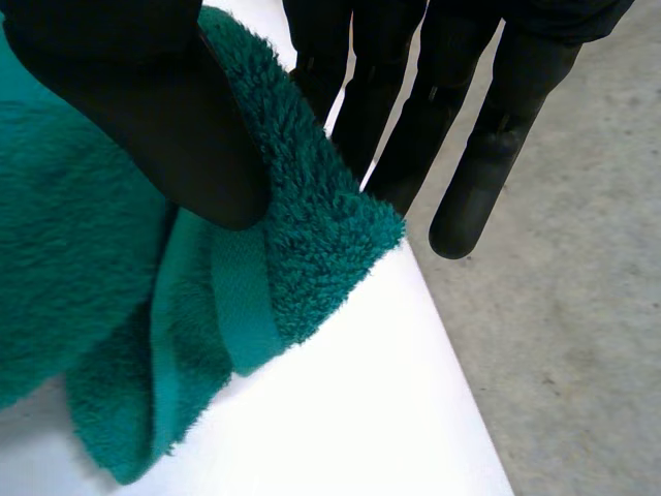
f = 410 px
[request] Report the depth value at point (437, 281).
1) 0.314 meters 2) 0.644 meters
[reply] 2) 0.644 meters
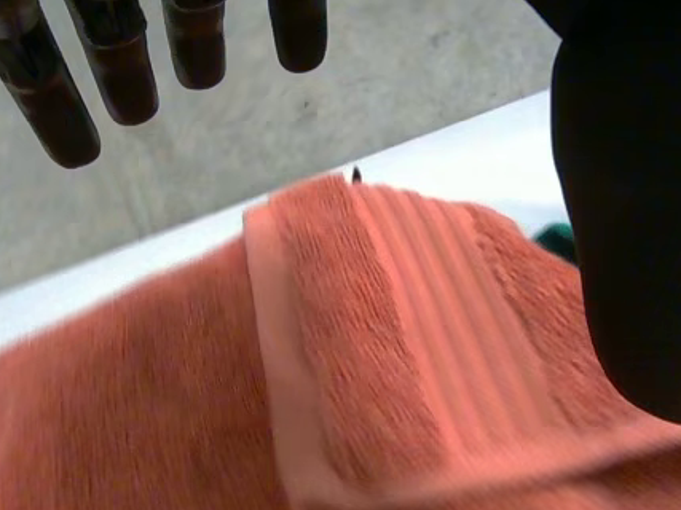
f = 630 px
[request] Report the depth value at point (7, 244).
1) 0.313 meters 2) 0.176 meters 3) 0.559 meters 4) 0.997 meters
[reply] 3) 0.559 meters
